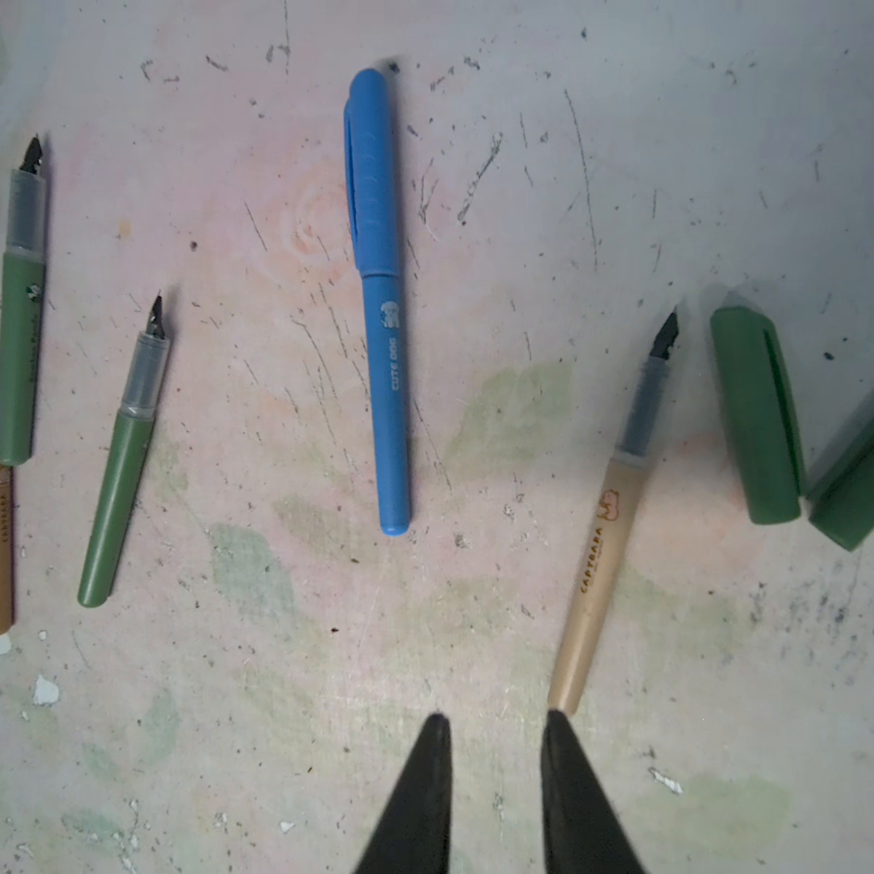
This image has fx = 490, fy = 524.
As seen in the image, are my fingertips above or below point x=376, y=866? Above
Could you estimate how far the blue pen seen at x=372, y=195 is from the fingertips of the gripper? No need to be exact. Approx. 15 centimetres
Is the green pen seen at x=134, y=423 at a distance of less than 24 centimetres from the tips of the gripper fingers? Yep
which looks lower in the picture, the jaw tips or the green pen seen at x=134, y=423 The jaw tips
